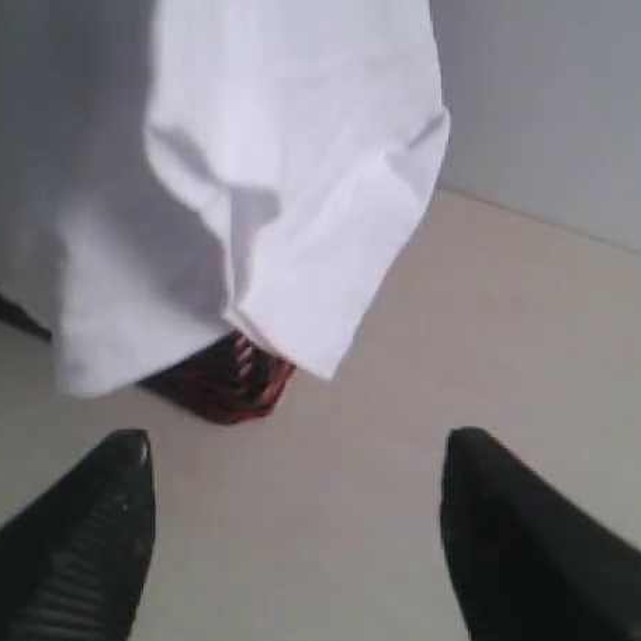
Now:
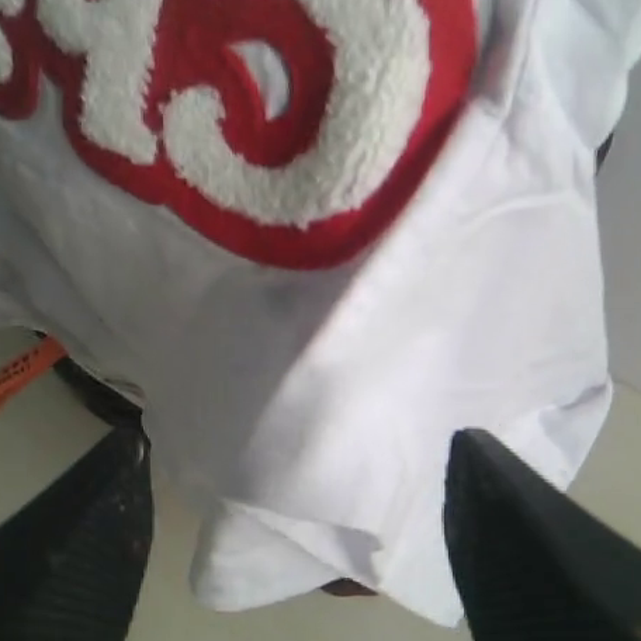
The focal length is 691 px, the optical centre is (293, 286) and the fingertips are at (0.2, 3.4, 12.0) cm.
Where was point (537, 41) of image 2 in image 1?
out of view
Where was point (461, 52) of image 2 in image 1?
out of view
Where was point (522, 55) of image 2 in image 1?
out of view
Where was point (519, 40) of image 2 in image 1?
out of view
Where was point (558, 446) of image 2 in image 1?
[406, 182]
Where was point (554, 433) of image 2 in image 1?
[401, 170]
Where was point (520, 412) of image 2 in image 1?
[366, 150]
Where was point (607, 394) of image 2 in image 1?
[445, 125]
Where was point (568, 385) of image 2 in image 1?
[410, 113]
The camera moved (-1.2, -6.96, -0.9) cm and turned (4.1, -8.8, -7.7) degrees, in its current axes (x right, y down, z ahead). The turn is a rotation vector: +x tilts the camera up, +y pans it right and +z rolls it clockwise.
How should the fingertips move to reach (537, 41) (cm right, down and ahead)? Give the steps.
In image 1: out of view, so can't triangulate
Estimated depth ≈ 14.6 cm
Right of the camera = (x - centre x) · depth / focal length = (537 - 293) · 14.6 / 691 = 5.2 cm
Down from the camera = (y - centre y) · depth / focal length = (41 - 286) · 14.6 / 691 = -5.2 cm
From the fingertips = (right, down, depth) - fingertips = (5.2, -5.2, 14.6) - (0.2, 3.4, 12.0) = (5.0, -8.6, 2.6) cm
Between the fingers? no
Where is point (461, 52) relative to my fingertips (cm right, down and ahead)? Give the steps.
In image 1: out of view, so can't triangulate
Estimated depth ≈ 13.9 cm
Right of the camera = (x - centre x) · depth / focal length = (461 - 293) · 13.9 / 691 = 3.4 cm
Down from the camera = (y - centre y) · depth / focal length = (52 - 286) · 13.9 / 691 = -4.7 cm
From the fingertips = (right, down, depth) - fingertips = (3.4, -4.7, 13.9) - (0.2, 3.4, 12.0) = (3.2, -8.1, 1.9) cm
Between the fingers? no
